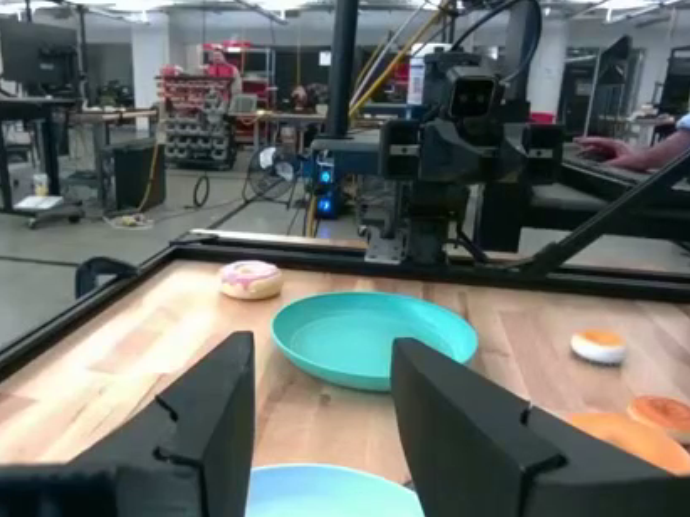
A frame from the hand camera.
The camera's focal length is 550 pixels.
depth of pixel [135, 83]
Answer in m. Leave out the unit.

4.31

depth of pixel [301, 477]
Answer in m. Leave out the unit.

0.30

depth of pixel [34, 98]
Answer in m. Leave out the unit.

3.08

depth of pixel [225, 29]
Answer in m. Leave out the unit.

4.20

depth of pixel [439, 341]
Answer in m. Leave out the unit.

0.50

